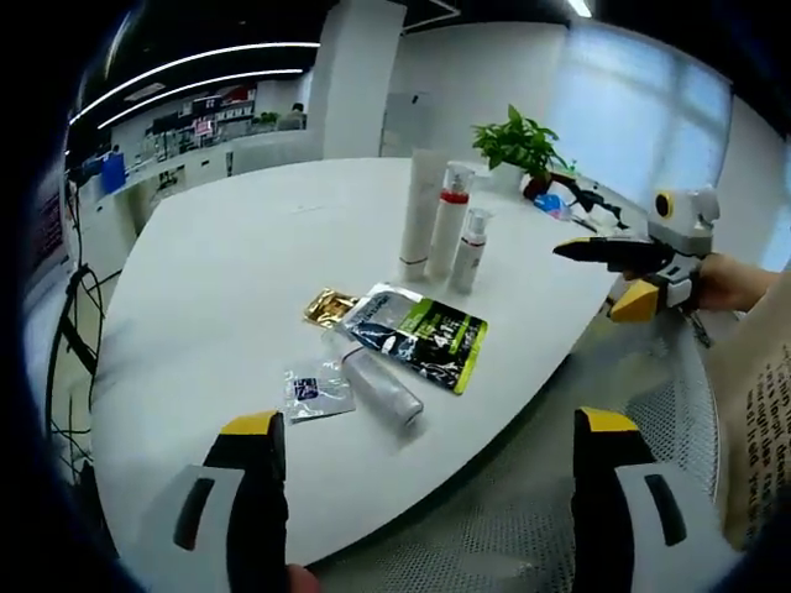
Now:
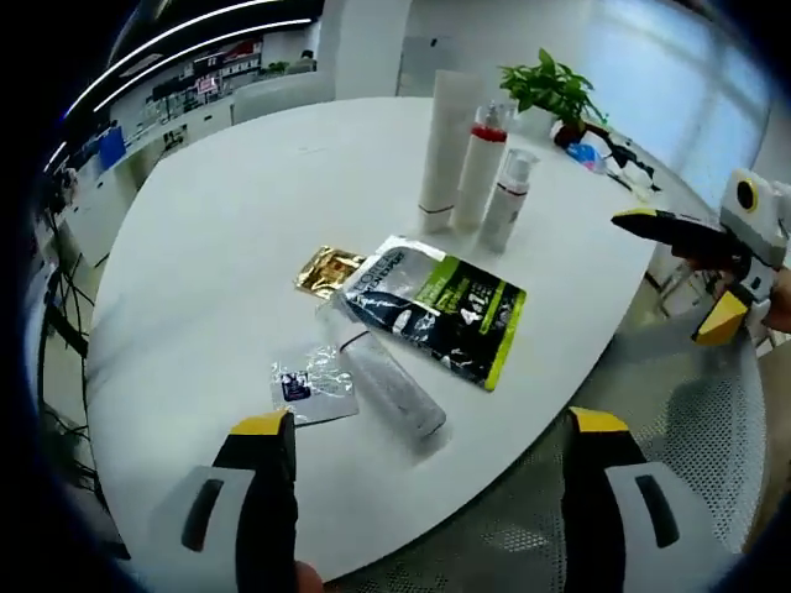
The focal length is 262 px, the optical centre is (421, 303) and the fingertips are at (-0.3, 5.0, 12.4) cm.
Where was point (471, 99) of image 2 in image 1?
[440, 170]
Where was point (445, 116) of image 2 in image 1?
[419, 186]
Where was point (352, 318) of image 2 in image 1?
[351, 338]
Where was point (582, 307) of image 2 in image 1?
[538, 332]
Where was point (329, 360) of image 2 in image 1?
[333, 371]
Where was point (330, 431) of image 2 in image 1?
[330, 424]
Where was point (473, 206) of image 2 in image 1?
[444, 258]
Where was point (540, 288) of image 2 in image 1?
[502, 321]
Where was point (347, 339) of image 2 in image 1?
[348, 352]
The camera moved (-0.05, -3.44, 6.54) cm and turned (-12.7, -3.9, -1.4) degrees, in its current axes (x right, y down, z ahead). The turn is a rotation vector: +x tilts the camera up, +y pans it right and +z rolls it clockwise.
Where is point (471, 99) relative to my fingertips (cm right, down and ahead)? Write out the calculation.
Same point in image 1: (440, 170)
Lens distortion: too large to triangulate
Depth by eye ≈ 18.4 cm
Right of the camera ≈ 4.6 cm
Down from the camera ≈ -18.9 cm
Offset = (right, down, depth) - fingertips = (4.6, -18.9, 18.4) - (-0.3, 5.0, 12.4) = (4.9, -23.9, 6.0) cm
Would closing now pinch that exact spot? no
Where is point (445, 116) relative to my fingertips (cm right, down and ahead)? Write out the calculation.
Same point in image 1: (419, 186)
Lens distortion: too large to triangulate
Depth by eye ≈ 18.6 cm
Right of the camera ≈ 2.1 cm
Down from the camera ≈ -16.4 cm
Offset = (right, down, depth) - fingertips = (2.1, -16.4, 18.6) - (-0.3, 5.0, 12.4) = (2.4, -21.4, 6.2) cm
Would closing now pinch that exact spot? no
